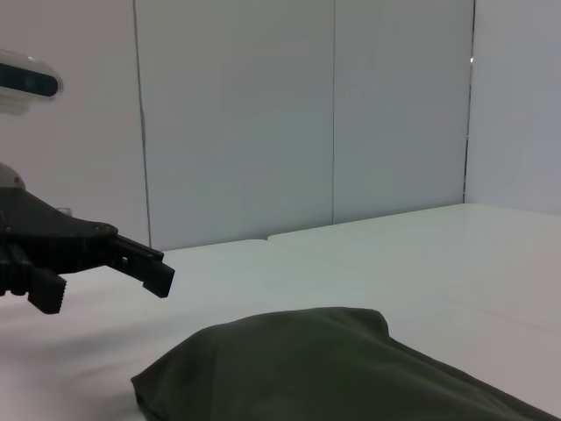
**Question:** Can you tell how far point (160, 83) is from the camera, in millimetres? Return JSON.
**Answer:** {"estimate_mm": 846}

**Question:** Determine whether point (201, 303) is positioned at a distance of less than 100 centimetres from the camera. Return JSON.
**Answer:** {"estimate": true}

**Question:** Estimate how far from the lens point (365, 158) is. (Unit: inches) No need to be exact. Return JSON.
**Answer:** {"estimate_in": 44}

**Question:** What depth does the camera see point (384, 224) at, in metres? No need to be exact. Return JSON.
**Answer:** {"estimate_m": 1.07}

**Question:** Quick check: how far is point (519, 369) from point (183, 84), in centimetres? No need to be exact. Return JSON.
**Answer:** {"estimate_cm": 65}

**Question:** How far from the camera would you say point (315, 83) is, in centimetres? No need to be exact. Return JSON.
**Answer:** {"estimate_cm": 101}

